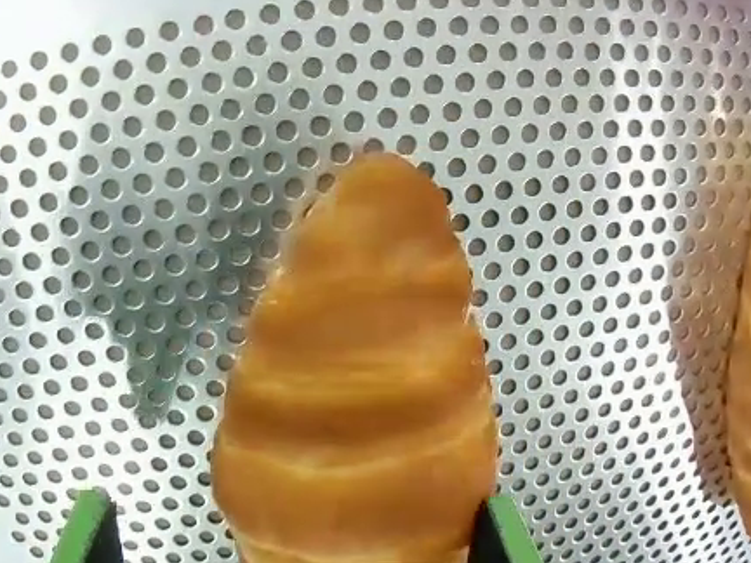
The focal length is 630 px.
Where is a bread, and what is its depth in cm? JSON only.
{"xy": [357, 447], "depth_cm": 12.7}
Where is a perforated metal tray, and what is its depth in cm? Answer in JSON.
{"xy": [56, 146], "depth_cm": 14.2}
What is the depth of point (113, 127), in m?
0.141
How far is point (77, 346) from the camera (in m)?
0.160
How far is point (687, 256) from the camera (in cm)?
16.1
